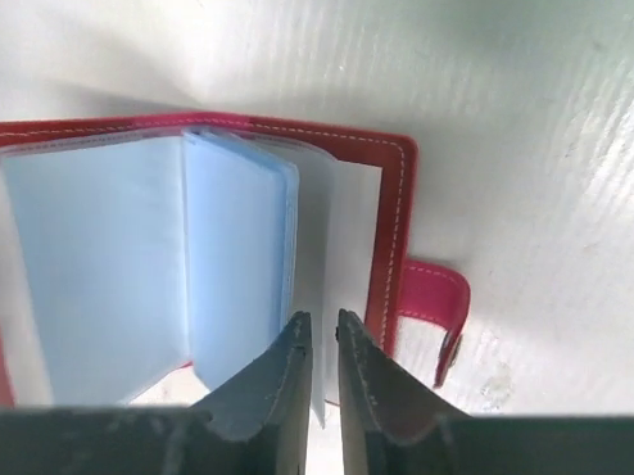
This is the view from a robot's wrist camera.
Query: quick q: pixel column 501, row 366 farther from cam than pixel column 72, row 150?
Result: Yes.
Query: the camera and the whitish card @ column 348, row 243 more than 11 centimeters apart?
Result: Yes.
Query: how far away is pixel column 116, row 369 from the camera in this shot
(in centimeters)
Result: 16.6 centimeters.
